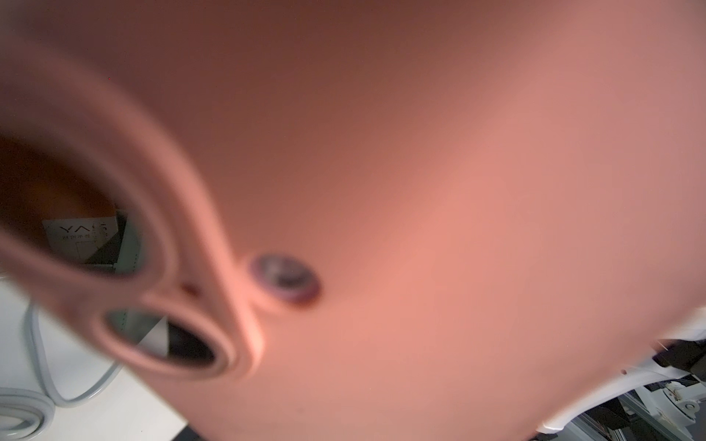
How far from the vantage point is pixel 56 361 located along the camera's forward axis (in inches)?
11.26

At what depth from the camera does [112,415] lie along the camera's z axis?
0.279 m

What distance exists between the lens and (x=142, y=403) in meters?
0.298

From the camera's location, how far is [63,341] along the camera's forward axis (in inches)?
11.85

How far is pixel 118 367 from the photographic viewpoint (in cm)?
30.5

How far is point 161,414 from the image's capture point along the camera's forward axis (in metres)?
0.300
